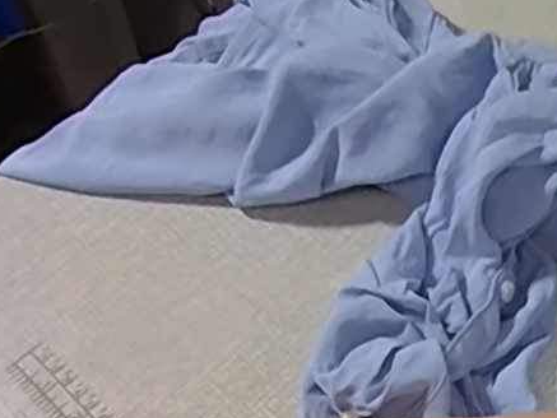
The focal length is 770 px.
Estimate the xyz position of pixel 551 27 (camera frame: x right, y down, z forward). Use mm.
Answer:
(193, -128, 538)

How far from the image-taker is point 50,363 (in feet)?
1.319

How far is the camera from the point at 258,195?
439 mm

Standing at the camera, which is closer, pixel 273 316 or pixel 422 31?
pixel 273 316

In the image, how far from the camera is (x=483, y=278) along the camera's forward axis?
0.377 meters

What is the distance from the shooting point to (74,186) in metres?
0.477

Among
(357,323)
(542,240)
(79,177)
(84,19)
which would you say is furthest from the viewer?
(84,19)

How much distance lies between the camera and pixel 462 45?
0.426m

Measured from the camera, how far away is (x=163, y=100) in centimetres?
48.1

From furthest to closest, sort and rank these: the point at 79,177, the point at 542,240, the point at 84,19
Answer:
the point at 84,19 > the point at 79,177 > the point at 542,240

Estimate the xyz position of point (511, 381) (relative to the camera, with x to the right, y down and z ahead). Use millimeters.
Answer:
(110, 81, 353)

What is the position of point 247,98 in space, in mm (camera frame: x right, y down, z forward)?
(-17, -64, 456)

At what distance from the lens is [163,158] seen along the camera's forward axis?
1.516ft

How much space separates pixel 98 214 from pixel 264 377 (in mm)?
149

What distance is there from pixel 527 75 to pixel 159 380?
0.817 ft

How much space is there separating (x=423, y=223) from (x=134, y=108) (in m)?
0.194

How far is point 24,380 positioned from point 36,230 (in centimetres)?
9.6

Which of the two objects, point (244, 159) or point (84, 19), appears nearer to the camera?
point (244, 159)

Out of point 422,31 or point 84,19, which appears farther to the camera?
point 84,19

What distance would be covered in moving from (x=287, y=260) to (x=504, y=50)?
0.540 ft

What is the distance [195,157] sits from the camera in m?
0.455

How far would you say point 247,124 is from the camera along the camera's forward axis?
0.443 meters

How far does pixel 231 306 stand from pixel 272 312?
22 millimetres
